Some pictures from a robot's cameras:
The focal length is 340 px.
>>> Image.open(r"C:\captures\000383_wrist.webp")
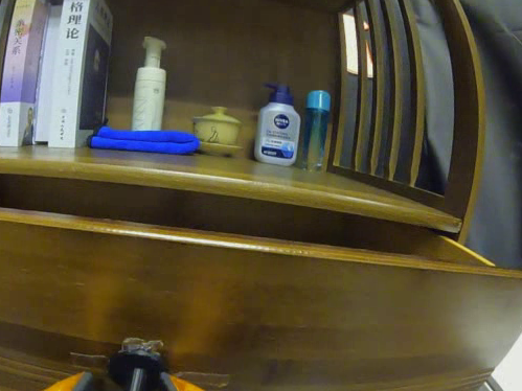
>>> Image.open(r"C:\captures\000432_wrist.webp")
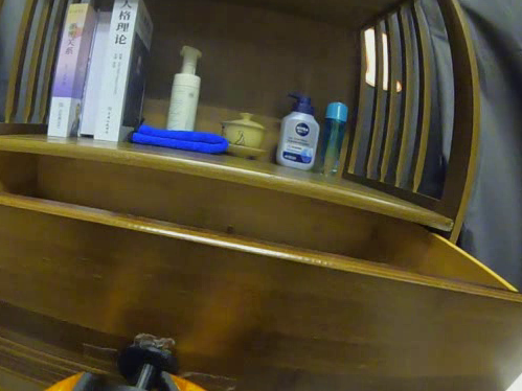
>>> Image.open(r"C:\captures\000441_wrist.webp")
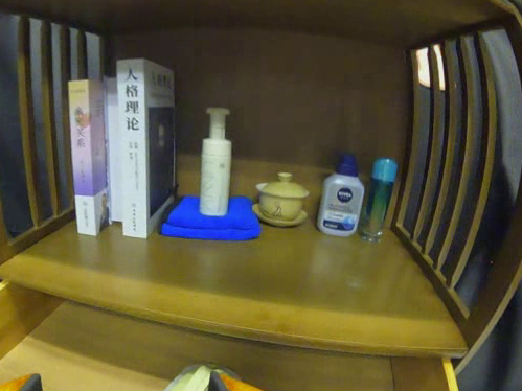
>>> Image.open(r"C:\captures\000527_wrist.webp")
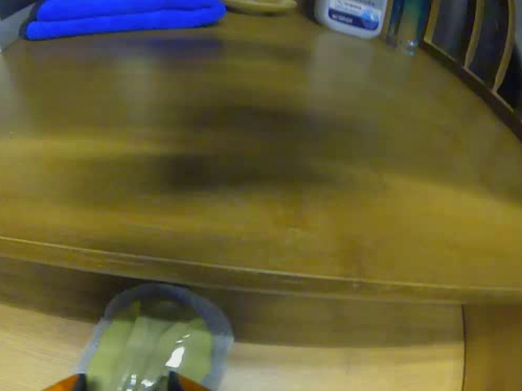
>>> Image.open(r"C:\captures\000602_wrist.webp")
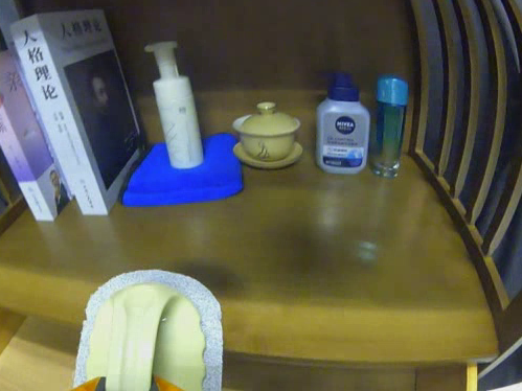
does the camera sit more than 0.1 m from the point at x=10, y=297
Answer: yes
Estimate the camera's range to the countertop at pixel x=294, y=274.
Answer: 0.267 m
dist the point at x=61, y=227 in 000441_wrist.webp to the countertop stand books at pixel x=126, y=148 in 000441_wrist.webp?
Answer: 0.164 m
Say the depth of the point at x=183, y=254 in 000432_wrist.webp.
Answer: 0.120 m
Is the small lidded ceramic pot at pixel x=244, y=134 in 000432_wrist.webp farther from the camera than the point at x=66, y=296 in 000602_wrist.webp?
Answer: yes
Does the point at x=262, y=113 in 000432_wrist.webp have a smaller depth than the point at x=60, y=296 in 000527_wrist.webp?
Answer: no
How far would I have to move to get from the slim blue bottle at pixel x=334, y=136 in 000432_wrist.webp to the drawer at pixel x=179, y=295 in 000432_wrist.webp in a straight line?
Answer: 0.484 m
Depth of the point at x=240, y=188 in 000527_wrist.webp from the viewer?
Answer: 0.100 m
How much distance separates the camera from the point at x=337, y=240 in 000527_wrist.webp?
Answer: 0.095 m
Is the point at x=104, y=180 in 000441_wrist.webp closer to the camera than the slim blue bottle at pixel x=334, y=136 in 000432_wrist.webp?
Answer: yes
